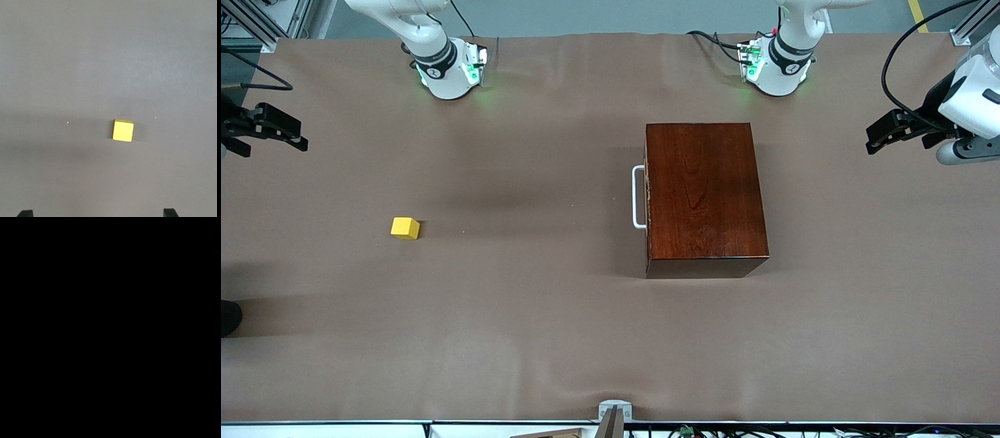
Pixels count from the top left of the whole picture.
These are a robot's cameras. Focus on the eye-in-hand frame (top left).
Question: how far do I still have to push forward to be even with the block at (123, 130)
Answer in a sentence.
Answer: Looking down the gripper's axis, the fingertips are behind the block at (123, 130) by 41.0 centimetres.

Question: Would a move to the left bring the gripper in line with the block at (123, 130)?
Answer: No.

